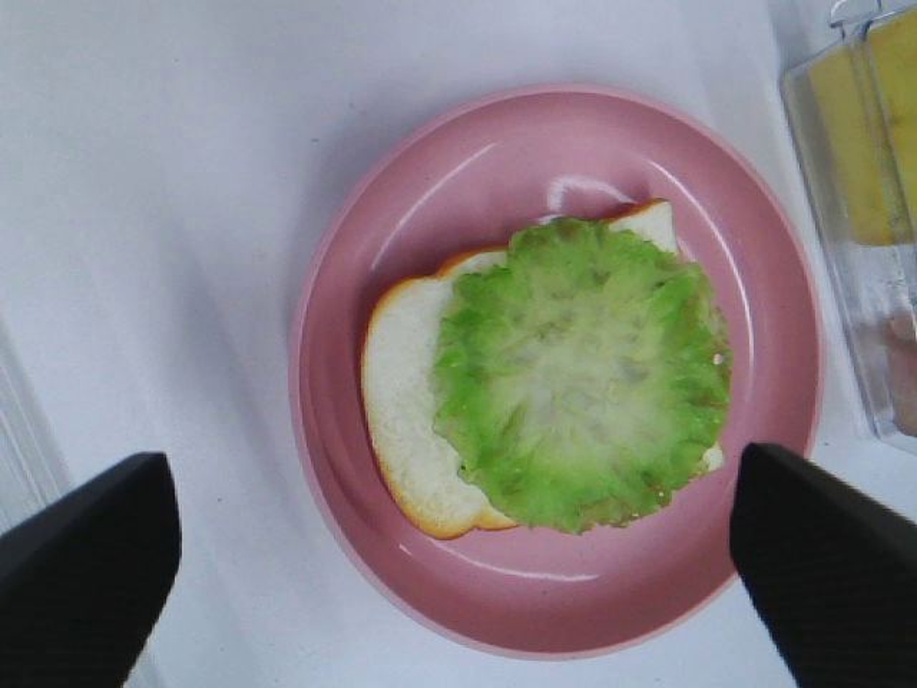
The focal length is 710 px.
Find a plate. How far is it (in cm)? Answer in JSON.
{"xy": [520, 156], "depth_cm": 27.3}
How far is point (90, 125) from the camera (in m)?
0.245
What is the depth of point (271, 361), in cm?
26.3
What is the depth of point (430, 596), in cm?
25.7
